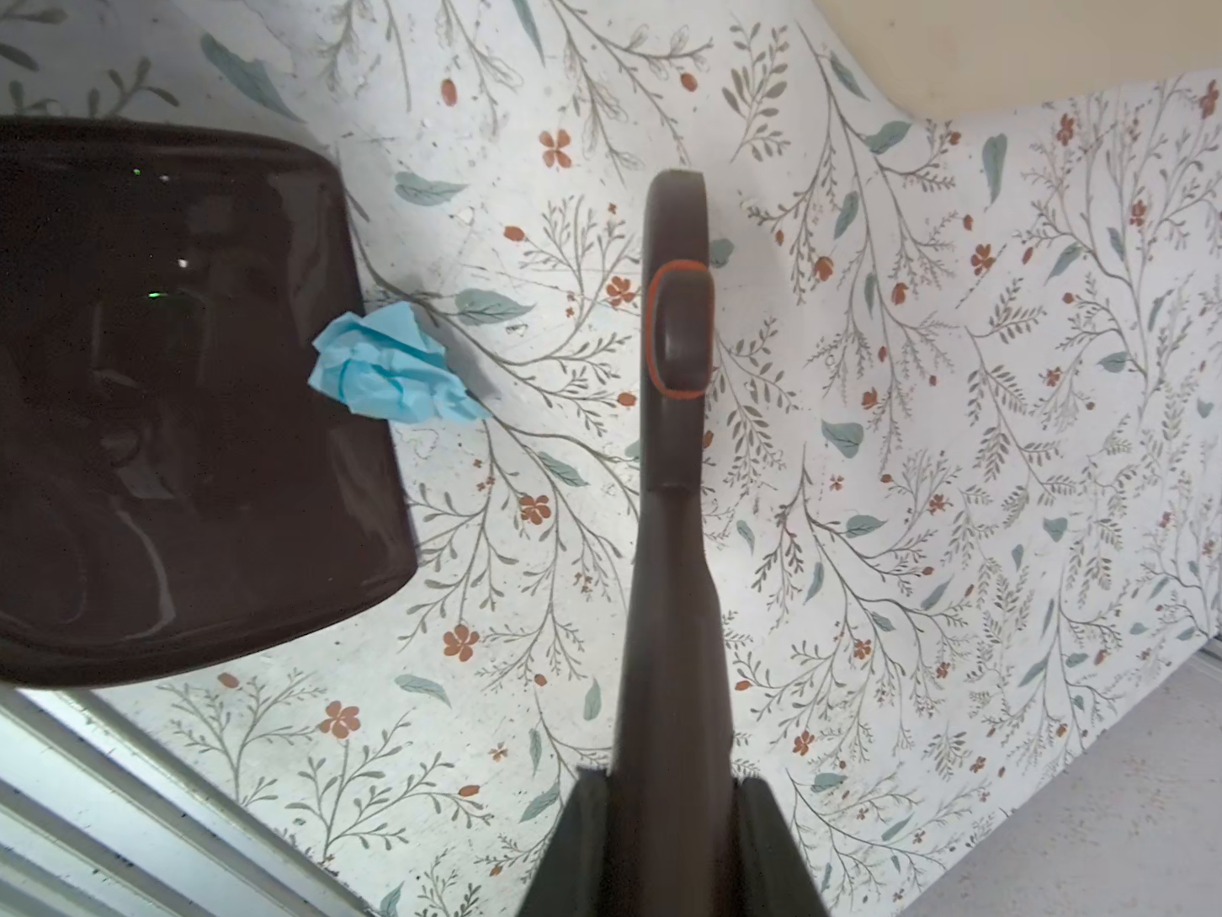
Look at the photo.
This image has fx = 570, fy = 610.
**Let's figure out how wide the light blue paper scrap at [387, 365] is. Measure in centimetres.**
4.1 centimetres

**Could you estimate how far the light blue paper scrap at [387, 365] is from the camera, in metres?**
0.213 metres

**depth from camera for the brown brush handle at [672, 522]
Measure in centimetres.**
13.8 centimetres

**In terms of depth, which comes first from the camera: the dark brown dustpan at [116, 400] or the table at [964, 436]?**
the dark brown dustpan

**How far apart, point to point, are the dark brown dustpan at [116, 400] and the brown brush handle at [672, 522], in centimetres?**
20.3 centimetres

